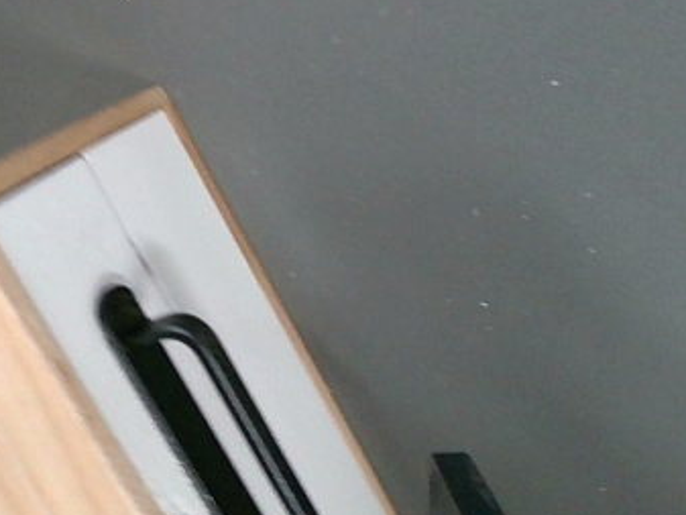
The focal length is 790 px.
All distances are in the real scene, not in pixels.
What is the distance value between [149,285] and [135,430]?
7.3 cm

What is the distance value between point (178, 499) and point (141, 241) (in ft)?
0.39

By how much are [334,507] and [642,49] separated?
291 mm

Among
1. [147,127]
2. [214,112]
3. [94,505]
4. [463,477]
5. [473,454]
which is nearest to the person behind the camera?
[463,477]

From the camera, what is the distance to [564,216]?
0.44m

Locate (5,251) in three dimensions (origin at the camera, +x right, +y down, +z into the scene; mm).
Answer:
(-120, -2, 270)

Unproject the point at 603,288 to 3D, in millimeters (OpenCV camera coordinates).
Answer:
(142, 16, 455)

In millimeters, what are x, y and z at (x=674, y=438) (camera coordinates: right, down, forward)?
(189, 103, 484)

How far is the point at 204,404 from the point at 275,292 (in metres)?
0.16

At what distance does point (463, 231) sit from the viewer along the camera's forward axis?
0.45 m

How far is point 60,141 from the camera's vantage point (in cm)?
33.0

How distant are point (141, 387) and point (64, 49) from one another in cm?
23.5

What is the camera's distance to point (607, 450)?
0.49 meters

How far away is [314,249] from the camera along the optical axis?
18.57 inches

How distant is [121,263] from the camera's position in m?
0.34

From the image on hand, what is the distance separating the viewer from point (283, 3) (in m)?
0.42

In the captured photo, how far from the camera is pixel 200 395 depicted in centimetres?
33.4

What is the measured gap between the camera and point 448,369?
1.602 feet

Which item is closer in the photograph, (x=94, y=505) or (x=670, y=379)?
(x=94, y=505)

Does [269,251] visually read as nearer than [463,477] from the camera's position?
No

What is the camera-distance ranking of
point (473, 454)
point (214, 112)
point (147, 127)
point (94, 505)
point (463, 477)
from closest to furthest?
point (463, 477), point (94, 505), point (147, 127), point (214, 112), point (473, 454)

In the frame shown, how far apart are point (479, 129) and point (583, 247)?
8.7 cm

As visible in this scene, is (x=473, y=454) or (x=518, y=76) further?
(x=473, y=454)
